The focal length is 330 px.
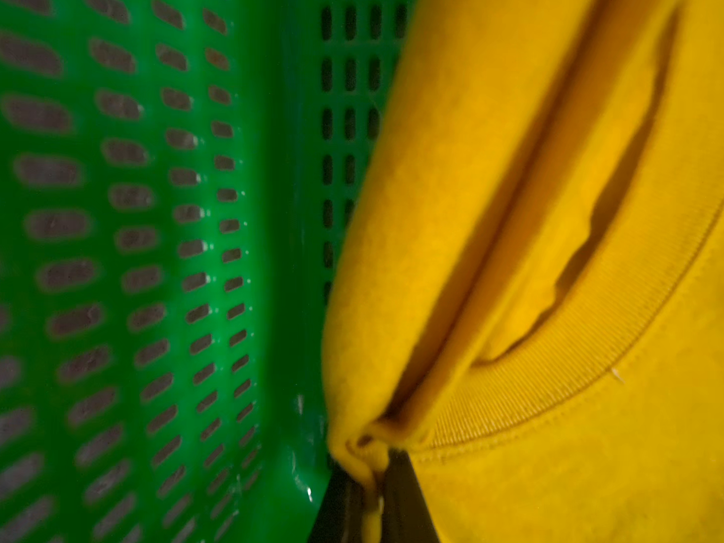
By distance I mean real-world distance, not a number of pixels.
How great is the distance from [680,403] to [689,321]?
0.03 m

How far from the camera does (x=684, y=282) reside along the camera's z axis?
0.09m

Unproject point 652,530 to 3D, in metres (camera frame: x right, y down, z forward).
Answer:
(0.102, 0.085, 0.112)

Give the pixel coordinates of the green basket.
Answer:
[106,233]

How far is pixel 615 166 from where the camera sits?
81 mm

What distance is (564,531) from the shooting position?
0.363 feet

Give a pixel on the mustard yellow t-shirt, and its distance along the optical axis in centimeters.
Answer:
[671, 463], 10.4 centimeters

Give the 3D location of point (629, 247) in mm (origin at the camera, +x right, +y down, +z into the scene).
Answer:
(74, -6, 88)

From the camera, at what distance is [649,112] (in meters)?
0.08

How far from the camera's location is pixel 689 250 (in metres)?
0.09

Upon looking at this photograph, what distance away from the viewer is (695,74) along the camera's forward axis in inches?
2.98

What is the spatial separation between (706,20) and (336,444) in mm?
129

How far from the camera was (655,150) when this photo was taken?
81mm

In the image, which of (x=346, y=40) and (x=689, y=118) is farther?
(x=346, y=40)

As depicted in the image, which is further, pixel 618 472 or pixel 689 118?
pixel 618 472

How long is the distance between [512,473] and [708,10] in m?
0.12

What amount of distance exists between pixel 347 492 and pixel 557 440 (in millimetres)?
69

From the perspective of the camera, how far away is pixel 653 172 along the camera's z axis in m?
0.08
